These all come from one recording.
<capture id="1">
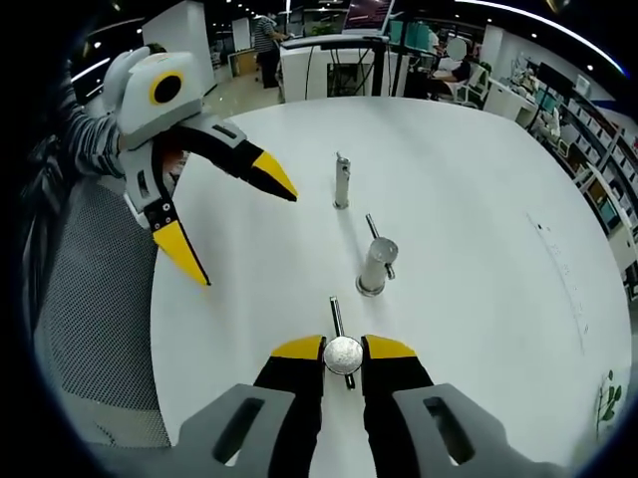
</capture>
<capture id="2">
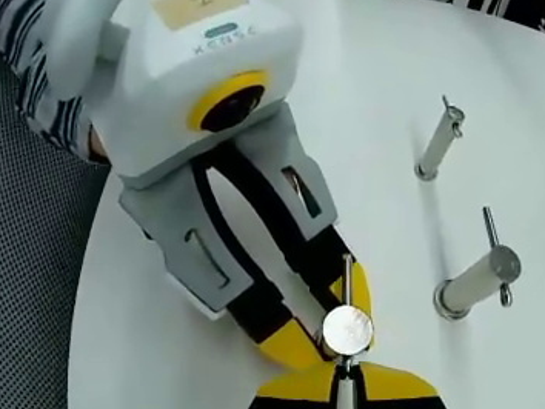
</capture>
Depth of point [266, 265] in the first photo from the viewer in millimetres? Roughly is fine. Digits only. 202
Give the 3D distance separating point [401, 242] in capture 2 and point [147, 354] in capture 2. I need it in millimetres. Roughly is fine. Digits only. 175
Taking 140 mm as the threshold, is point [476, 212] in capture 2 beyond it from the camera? yes
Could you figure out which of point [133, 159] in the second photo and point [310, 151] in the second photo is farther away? point [310, 151] in the second photo
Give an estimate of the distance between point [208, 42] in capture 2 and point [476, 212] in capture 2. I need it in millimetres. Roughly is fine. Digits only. 215
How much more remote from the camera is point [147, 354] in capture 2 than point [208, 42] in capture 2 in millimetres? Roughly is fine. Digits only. 96
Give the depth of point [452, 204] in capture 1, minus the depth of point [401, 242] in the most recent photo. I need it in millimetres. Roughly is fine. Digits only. 50
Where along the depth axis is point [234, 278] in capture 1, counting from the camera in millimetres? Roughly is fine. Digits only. 194
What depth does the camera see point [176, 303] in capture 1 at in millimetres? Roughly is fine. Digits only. 175
